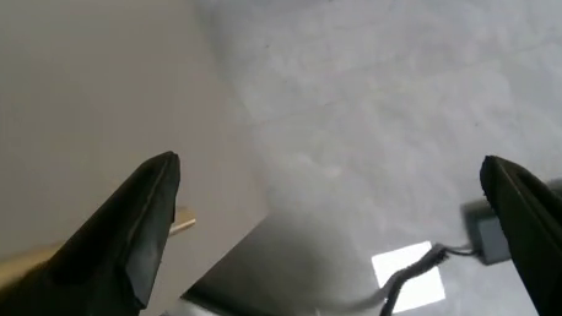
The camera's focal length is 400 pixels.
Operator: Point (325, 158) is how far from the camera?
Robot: 74.1 cm or so.
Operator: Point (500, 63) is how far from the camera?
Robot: 72.3 cm or so.
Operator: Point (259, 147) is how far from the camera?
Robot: 75.2 cm or so.
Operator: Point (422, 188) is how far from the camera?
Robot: 73.2 cm or so.
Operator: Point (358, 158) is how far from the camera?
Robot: 73.8 cm or so.
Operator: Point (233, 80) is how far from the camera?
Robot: 76.0 cm or so.
